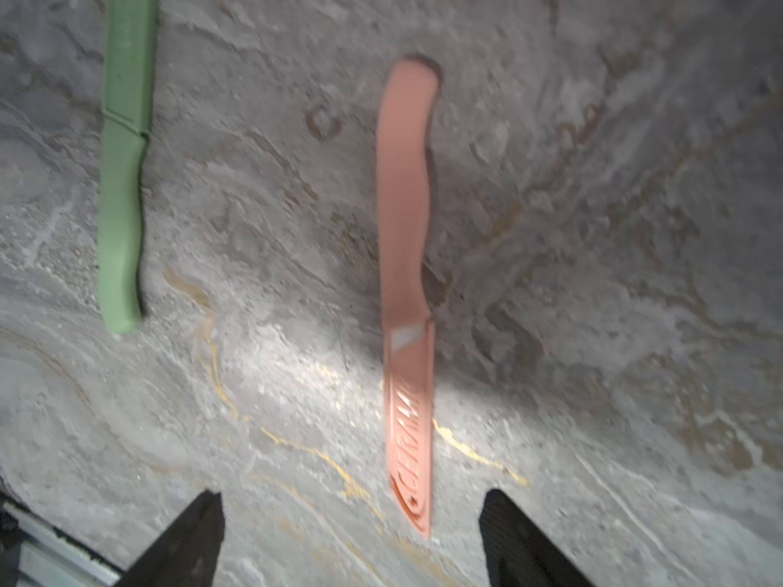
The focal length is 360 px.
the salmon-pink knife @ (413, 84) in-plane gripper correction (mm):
20 right, then 98 up
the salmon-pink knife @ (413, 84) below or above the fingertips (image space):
above
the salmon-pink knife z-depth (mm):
125
